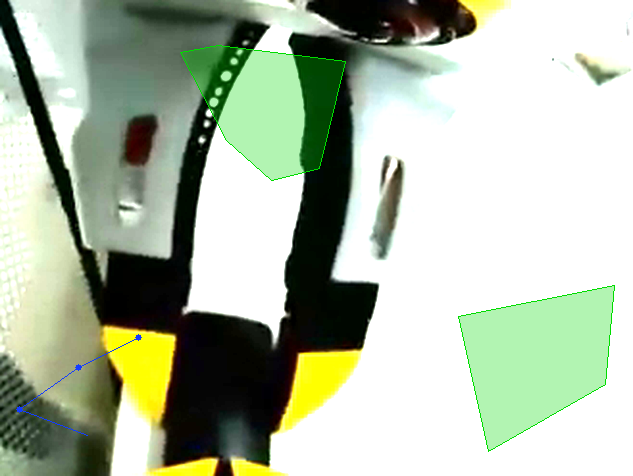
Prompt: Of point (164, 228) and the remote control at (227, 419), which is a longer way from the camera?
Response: The remote control at (227, 419) sits farther back.

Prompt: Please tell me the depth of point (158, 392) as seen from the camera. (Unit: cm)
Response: Roughly 11.1 cm.

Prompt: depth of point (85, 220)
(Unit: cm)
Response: 8.4 cm.

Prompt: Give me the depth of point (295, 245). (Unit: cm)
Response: About 11.4 cm from the camera.

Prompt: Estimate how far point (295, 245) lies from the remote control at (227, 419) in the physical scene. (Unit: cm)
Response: About 6.1 cm, straight-line.

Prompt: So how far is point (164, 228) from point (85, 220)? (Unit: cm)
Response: About 1.9 cm.

